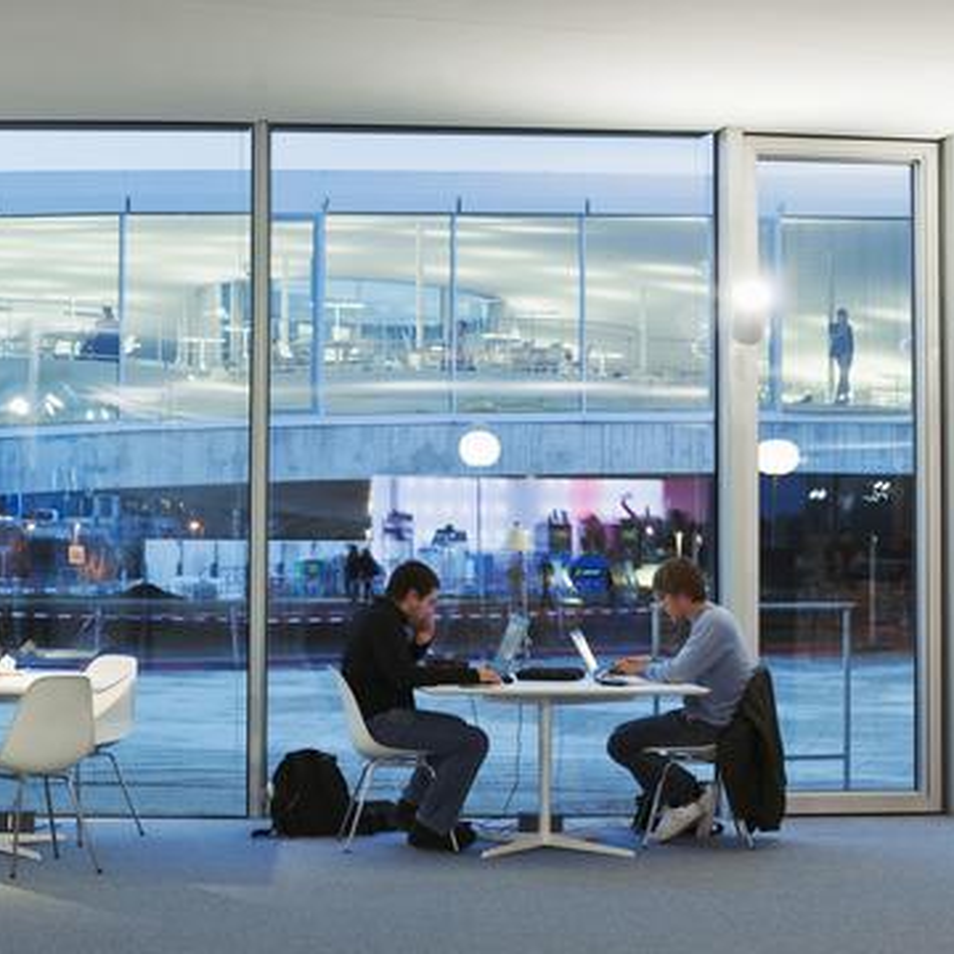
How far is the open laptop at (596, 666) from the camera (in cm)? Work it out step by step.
Edge pixels: (569, 631), (624, 683)
Physical span ~ 31.1 cm
Span in the image = sqrt((624 - 569)**2 + (683 - 631)**2) = 76 px
Focal length ~ 2070 px
Depth = focal length * physical span / span in the image = 2070 * 31.1 / 76 = 847.1 cm
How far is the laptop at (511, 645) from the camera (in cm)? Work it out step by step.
Edge pixels: (523, 613), (503, 676)
Physical span ~ 27.0 cm
Span in the image = sqrt((523 - 503)**2 + (676 - 613)**2) = 66 px
Depth = focal length * physical span / span in the image = 2070 * 27.0 / 66 = 846.8 cm
